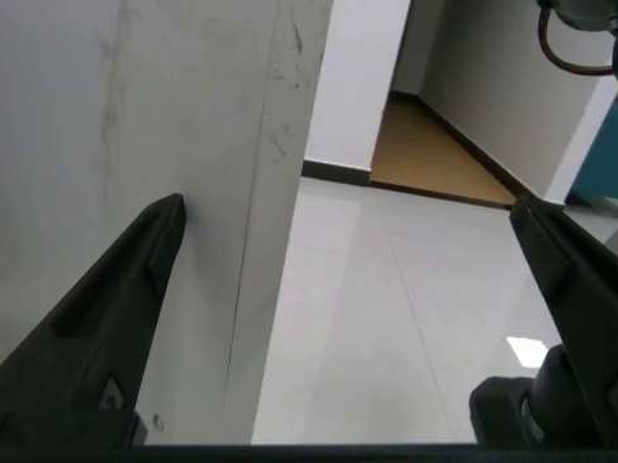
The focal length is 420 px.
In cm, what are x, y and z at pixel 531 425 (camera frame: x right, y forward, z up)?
(17.7, 32.1, -15.4)

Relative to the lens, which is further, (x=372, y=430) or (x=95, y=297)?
(x=372, y=430)

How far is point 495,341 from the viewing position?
1.06m

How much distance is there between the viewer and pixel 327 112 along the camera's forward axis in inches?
67.96

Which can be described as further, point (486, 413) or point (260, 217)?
point (486, 413)

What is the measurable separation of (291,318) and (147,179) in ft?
2.87

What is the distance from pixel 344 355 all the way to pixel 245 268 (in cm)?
83.0

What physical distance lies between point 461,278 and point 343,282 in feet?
1.33

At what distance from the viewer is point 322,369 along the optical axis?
87.4cm

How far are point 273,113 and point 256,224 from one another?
0.03m

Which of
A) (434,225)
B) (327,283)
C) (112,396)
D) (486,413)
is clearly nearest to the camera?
(112,396)

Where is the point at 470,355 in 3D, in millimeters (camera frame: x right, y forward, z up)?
(394, 997, -302)

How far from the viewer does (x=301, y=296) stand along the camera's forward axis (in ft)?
3.49

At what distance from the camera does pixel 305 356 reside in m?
0.89

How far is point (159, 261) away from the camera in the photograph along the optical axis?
4.15 inches

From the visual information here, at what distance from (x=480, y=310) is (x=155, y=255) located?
1.20 meters

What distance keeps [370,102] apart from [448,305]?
938mm

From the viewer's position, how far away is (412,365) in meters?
0.93

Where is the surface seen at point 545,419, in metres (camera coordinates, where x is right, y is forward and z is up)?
(0.183, 0.313, -0.146)

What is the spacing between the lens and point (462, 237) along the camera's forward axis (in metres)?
1.54

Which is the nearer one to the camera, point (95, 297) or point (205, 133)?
point (95, 297)

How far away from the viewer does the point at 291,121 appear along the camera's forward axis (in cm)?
11.8

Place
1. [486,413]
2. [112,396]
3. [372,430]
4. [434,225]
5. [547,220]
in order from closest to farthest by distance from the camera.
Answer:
[112,396], [547,220], [486,413], [372,430], [434,225]
